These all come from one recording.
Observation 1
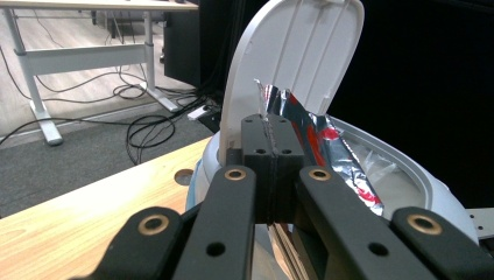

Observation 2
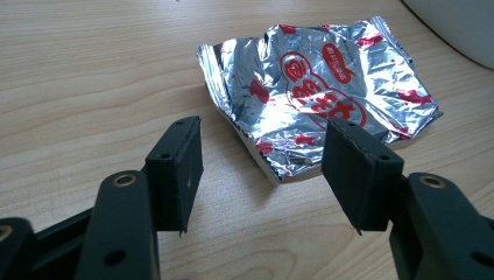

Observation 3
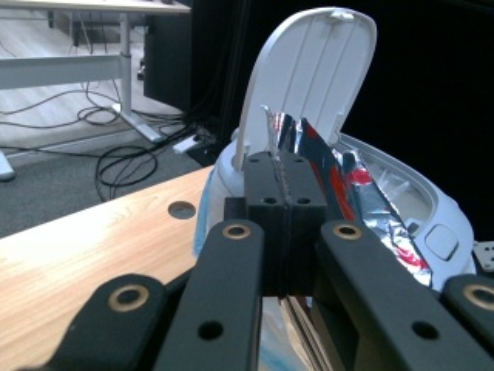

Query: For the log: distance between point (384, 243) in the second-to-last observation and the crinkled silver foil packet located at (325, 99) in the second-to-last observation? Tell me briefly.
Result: About 0.09 m, straight-line.
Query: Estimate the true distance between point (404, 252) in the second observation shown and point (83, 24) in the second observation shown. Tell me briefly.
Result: My estimate is 0.22 m.
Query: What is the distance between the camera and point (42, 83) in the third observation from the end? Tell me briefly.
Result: 1.83 m, roughly.
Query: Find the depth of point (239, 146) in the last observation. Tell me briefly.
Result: Looks like 0.25 m.
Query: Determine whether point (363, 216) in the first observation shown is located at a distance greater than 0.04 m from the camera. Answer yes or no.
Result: yes
